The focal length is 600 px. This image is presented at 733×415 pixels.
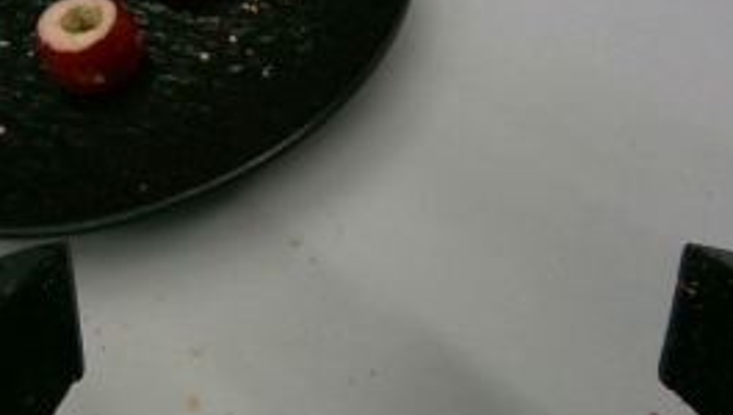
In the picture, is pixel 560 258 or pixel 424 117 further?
pixel 424 117

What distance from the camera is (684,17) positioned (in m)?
0.210

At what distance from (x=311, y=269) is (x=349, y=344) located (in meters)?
0.023

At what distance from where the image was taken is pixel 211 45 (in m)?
0.194

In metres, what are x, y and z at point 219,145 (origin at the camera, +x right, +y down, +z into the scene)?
(-0.040, -0.017, 0.162)

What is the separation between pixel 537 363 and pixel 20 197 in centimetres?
14.0

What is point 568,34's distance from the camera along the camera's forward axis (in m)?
0.207

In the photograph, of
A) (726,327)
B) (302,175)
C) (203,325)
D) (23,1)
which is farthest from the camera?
(23,1)

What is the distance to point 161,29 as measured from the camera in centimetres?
20.0

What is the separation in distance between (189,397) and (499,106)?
124 millimetres

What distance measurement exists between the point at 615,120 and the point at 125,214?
0.143 meters

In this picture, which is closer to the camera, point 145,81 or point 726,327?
point 726,327

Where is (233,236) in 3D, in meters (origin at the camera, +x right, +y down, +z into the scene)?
(-0.038, 0.008, 0.168)

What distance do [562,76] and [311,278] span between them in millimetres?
104

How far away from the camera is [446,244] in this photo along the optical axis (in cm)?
16.6

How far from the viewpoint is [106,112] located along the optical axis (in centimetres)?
17.9

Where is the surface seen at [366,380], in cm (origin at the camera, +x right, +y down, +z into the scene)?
(0.0, 4.2, 14.7)

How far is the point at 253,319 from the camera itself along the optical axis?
0.156 meters

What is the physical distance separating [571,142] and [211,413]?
0.127m

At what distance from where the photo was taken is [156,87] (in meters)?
0.185

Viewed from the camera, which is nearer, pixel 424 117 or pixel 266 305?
pixel 266 305

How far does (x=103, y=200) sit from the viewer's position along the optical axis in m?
0.150

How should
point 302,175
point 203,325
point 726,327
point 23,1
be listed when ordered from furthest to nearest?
point 23,1 > point 302,175 > point 203,325 > point 726,327
